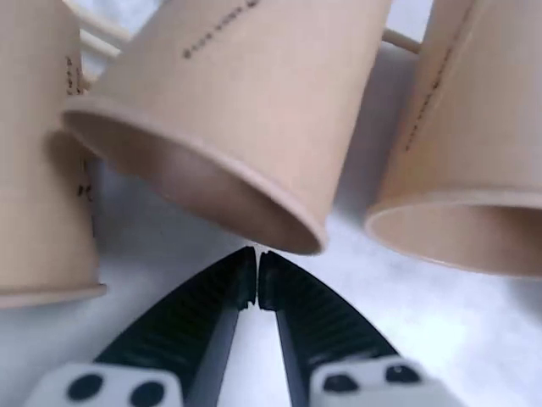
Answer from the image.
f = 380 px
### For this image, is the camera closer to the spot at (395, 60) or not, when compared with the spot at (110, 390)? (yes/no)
No.

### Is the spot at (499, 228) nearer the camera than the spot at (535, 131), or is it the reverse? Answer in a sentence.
Of the spot at (535, 131) and the spot at (499, 228), the one nearer the lens is the spot at (535, 131).

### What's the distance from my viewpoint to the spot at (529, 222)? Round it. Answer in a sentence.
From where the picture was taken, the spot at (529, 222) is about 5 inches away.

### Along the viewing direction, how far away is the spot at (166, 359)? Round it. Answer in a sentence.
From where the picture was taken, the spot at (166, 359) is about 3 inches away.

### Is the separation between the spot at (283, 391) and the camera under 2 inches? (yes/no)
No.

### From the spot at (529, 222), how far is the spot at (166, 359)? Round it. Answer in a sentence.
The vector from the spot at (529, 222) to the spot at (166, 359) has a length of 5 inches.

